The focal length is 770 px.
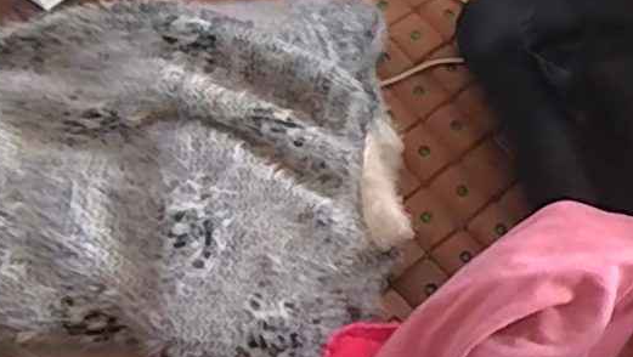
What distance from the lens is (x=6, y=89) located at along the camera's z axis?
0.482 m

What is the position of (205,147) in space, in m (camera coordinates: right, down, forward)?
(-0.061, -0.018, 0.451)

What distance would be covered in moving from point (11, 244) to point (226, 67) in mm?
153

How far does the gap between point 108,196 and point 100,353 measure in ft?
0.289

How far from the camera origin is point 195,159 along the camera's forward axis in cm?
44.8

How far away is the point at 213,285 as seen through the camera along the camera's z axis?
42.7cm

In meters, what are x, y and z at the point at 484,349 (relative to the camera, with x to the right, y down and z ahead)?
(0.081, 0.083, 0.363)

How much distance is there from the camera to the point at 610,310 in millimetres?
360

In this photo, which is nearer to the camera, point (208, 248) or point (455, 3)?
point (208, 248)

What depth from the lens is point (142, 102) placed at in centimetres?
46.1

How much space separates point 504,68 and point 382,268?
15.1 centimetres

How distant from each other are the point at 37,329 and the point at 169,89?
0.490 ft

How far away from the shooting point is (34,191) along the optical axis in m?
0.455

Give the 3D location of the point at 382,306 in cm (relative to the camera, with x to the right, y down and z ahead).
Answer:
(4.0, 7.6, 45.6)

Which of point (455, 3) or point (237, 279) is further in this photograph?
point (455, 3)

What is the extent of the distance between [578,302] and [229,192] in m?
0.200

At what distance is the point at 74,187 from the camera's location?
1.487ft

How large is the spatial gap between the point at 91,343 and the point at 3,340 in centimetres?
4.8

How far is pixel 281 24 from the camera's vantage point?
1.617 ft

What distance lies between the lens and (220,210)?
0.437m
